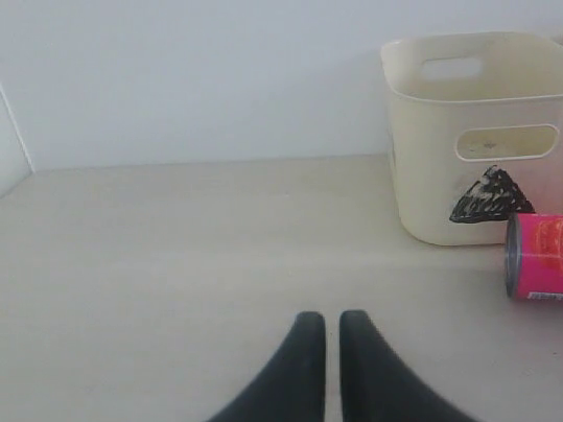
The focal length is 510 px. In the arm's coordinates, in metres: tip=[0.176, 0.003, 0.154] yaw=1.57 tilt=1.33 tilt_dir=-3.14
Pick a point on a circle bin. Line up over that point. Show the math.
Circle bin: pixel (493, 110)
Spot straight below the gripper: below the image
Gap right in the image: about 0.121 m
Gap up in the image: about 0.298 m
Image right, in the arm's axes = (cos(yaw), sin(yaw)) = (cos(1.57), sin(1.57)) = (0.001, 1.000)
Image up, in the arm's axes = (-sin(yaw), cos(yaw)) = (-1.000, 0.001)
Move = gap right * image right + gap up * image up = 0.121 * (0.001, 1.000) + 0.298 * (-1.000, 0.001) = (-0.298, 0.121) m
New position = tip + move = (0.176, 0.003) + (-0.298, 0.121) = (-0.122, 0.124) m
Distance to move = sqrt((-0.298)^2 + 0.121^2) = 0.322 m
Lined up to begin with (within 0.02 m)? 0.322 >= 0.02, so no
